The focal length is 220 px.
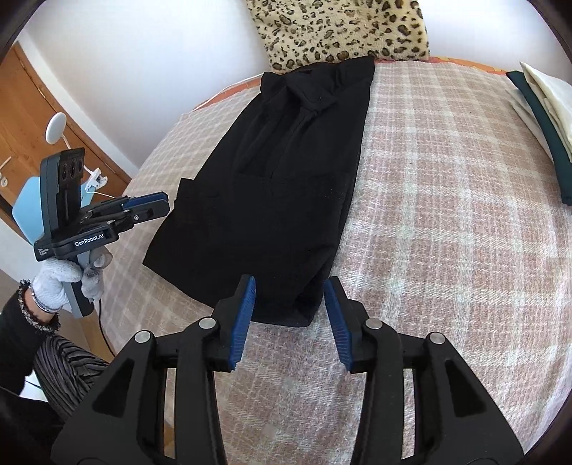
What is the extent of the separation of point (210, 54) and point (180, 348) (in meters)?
0.76

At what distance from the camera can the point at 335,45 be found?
322 mm

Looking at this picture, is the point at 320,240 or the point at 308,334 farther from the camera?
the point at 320,240

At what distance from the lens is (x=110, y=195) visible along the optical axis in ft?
4.05

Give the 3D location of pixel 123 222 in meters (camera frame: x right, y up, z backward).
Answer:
(-0.163, 0.003, -0.176)

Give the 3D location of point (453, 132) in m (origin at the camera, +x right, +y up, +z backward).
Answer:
(0.162, 0.091, -0.158)

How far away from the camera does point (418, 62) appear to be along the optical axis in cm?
25.1

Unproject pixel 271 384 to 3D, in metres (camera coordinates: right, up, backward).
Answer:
(-0.011, -0.104, -0.117)

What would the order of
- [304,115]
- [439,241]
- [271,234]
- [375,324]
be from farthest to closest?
1. [304,115]
2. [271,234]
3. [439,241]
4. [375,324]

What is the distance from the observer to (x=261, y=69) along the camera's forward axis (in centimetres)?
53.2

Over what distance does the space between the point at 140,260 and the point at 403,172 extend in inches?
12.95

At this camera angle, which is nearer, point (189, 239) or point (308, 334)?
point (308, 334)

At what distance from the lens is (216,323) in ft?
0.25

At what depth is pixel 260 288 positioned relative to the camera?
146 mm

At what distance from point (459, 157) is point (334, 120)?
13.8 centimetres

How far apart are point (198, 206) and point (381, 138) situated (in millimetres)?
197

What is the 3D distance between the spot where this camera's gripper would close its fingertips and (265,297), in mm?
22

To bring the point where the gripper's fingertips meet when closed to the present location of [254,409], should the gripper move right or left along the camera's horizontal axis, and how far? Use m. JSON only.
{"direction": "left", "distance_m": 0.024}

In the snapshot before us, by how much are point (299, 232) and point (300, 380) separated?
0.336ft

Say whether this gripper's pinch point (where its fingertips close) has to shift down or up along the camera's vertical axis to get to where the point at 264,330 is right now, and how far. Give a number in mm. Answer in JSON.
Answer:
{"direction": "down", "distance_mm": 36}

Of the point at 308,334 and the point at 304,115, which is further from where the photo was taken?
the point at 304,115

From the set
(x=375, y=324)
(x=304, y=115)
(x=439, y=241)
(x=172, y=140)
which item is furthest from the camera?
(x=172, y=140)

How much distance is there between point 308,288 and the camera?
0.14 meters

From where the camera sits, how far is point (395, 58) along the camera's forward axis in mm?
282

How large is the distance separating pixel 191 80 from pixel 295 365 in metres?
0.87

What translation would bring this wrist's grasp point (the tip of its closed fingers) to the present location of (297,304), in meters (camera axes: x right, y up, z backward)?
(0.005, -0.014, -0.005)

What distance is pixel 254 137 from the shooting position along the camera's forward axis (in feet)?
0.87
